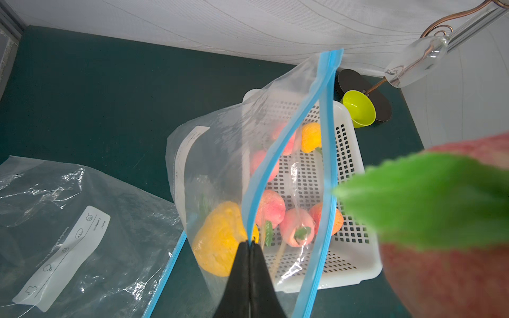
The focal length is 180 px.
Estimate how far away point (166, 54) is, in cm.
47.7
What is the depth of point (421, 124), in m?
0.678
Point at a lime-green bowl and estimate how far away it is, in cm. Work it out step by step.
Location: (358, 108)
Edge pixels: (350, 90), (368, 125)
Size in the image = √((368 - 350)² + (125 - 90)²) = 39 px
Real size ≈ 11.3 cm
Distance = focal length × real size / size in the image = 180 × 11.3 / 39 = 52.2 cm
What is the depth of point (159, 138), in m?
0.402
